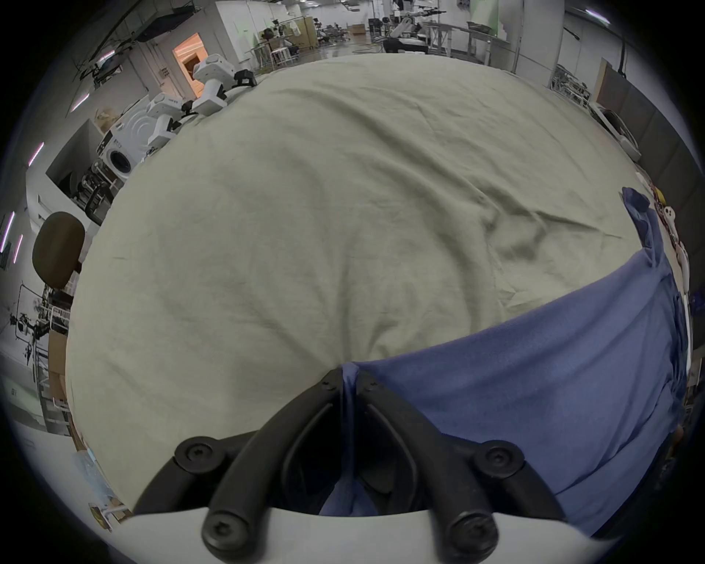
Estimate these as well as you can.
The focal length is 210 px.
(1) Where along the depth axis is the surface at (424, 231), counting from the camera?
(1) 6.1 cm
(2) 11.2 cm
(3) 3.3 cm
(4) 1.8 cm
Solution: 2
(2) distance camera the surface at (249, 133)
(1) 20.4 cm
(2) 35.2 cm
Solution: 1
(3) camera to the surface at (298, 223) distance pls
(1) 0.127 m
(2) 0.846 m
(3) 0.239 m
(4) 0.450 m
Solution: 1
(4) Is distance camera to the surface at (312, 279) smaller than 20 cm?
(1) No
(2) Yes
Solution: 2
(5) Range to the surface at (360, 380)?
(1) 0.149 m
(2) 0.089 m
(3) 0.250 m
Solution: 2
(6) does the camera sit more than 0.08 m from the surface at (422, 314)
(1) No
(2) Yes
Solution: 2
